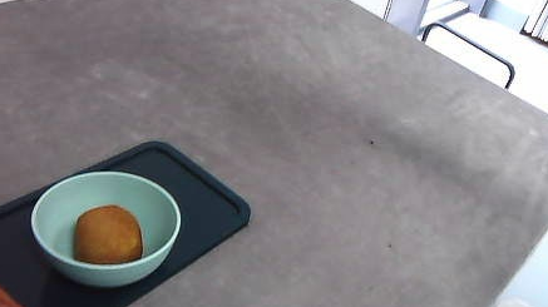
[request] What gripper opening do I need for the orange-brown fruit at x=108, y=234?
a. 3 centimeters b. 12 centimeters c. 6 centimeters d. 27 centimeters
[reply] c
[request] Say how far the tray at x=202, y=207 is from the orange-brown fruit at x=108, y=234.
a. 13 centimeters b. 21 centimeters c. 33 centimeters
[reply] a
